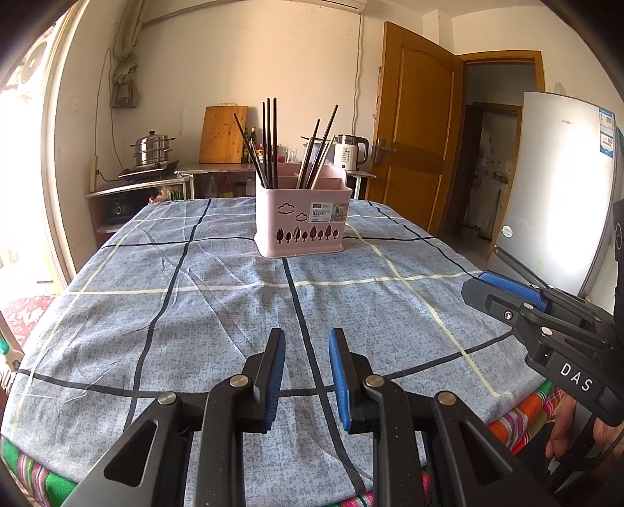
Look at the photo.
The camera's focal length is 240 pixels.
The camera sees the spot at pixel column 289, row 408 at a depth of 164 mm.
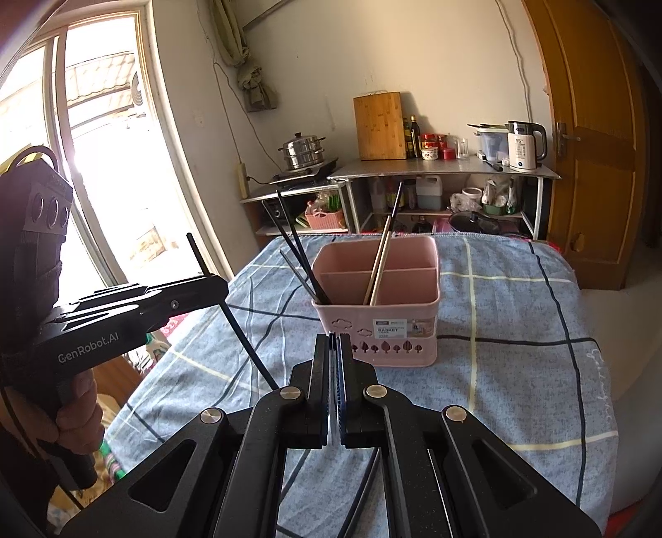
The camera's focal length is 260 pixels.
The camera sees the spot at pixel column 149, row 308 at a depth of 104 mm.
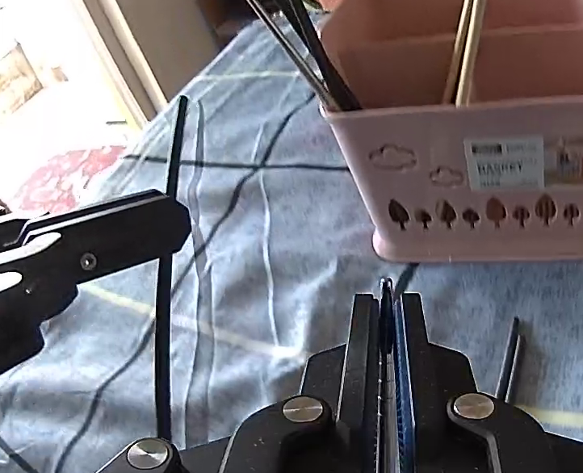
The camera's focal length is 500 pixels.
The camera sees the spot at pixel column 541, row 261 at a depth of 255 mm.
